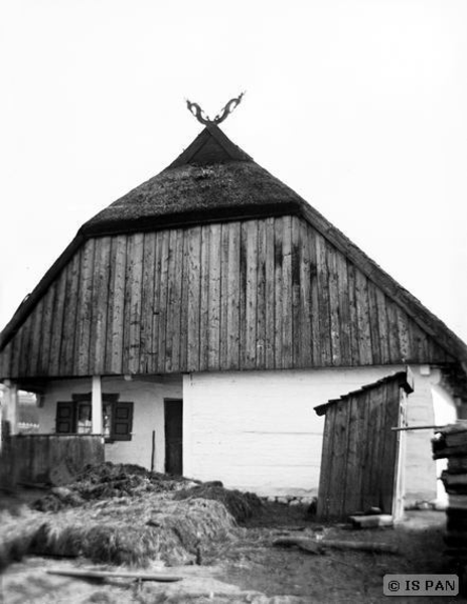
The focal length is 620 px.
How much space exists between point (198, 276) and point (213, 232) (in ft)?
3.65

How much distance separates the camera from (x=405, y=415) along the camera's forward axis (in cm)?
1030

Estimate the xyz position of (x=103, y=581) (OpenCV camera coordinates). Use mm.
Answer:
(-1210, 2594, 5777)

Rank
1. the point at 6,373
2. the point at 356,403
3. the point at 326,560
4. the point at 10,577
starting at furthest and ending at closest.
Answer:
the point at 6,373 > the point at 356,403 > the point at 326,560 > the point at 10,577

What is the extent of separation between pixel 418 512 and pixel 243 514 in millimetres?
3348

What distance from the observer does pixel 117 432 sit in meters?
15.2

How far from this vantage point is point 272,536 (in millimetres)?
7988

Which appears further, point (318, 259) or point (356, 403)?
point (318, 259)

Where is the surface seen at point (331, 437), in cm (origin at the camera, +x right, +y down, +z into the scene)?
(159, 220, 1009)

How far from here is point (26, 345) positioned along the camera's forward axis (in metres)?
15.3

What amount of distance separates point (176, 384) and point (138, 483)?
5.17 m

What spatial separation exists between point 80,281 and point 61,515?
7945 mm

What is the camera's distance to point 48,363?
14805 mm

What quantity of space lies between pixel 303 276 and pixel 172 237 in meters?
3.37

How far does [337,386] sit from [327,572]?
6405mm

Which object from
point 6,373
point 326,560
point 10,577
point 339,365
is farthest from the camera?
point 6,373

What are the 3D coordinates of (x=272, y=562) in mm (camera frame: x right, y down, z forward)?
(416, 2792, 6676)

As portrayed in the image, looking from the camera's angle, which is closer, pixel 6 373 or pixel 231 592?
pixel 231 592

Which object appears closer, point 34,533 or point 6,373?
point 34,533

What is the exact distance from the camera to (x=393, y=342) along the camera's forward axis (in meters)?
12.2

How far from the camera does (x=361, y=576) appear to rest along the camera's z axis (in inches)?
248

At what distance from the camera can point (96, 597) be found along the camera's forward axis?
522cm

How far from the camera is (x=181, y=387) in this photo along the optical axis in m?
15.2
